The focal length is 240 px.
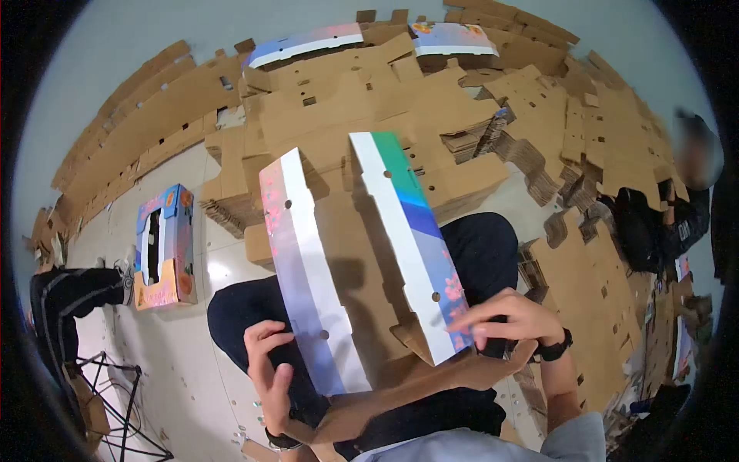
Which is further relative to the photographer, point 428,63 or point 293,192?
point 428,63

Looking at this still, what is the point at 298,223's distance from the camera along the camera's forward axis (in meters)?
0.335

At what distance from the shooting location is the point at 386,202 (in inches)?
13.41

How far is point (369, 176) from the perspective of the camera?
1.158 feet

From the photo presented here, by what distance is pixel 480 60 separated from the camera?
0.903 meters

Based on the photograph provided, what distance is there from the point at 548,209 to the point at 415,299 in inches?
30.80

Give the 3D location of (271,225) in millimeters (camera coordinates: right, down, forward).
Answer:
(-157, 0, 351)

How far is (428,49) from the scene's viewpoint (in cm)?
72.3

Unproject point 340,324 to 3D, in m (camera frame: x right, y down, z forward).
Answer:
(-0.039, 0.129, 0.287)

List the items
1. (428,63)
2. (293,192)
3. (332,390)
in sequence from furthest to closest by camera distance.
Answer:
(428,63), (293,192), (332,390)

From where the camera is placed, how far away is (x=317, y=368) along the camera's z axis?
0.942 ft

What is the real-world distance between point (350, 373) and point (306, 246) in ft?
0.614

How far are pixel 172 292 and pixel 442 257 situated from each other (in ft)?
2.273

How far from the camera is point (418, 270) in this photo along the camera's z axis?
1.037 ft

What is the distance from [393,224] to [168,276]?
0.652 meters

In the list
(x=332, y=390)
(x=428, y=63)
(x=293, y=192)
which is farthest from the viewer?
(x=428, y=63)

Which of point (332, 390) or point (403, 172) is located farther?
point (403, 172)

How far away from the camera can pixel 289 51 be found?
62.5cm

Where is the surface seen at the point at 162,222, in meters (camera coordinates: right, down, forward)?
(-0.685, -0.011, 0.550)

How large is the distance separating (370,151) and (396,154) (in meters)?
0.047

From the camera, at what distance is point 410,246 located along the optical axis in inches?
12.90

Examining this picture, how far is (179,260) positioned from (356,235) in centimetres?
55.8
